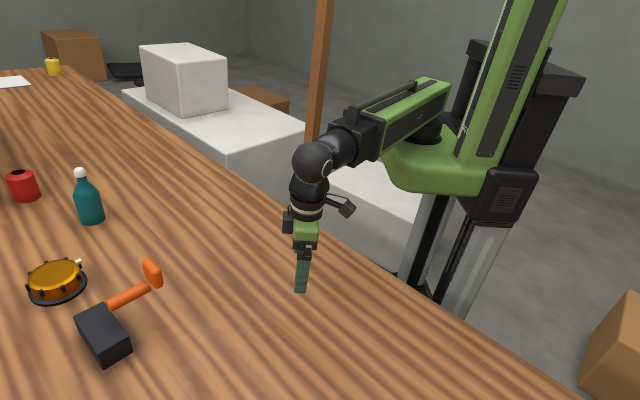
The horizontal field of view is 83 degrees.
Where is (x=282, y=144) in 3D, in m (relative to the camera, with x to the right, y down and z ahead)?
(-0.229, -0.339, 2.212)

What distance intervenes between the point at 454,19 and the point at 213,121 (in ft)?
10.414

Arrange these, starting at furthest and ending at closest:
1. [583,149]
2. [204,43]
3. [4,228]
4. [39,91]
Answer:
[204,43], [583,149], [39,91], [4,228]

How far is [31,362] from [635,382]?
2061 mm

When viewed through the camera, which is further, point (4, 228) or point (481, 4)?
point (481, 4)

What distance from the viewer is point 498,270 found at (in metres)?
2.297

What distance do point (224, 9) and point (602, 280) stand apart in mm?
5968

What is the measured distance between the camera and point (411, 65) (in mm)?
4535

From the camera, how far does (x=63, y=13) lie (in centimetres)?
429.2

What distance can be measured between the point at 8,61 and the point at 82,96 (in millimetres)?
3382

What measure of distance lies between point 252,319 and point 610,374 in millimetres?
1624

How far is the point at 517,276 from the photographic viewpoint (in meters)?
2.269

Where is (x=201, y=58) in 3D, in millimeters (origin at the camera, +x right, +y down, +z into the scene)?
(-705, -842, 2156)

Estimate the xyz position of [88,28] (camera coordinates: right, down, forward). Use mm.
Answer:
(-2901, -2149, 4541)

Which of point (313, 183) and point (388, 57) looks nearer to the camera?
point (313, 183)

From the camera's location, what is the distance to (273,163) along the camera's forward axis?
2.228 m

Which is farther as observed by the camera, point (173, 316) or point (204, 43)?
point (204, 43)

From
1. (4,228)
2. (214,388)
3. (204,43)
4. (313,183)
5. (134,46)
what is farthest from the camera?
(204,43)

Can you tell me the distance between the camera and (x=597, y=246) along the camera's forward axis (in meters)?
2.646

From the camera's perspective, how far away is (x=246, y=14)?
20.028 feet

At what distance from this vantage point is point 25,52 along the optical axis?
4191 mm

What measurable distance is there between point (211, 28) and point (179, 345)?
5998mm

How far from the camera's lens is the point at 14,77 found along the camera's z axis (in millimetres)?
1962
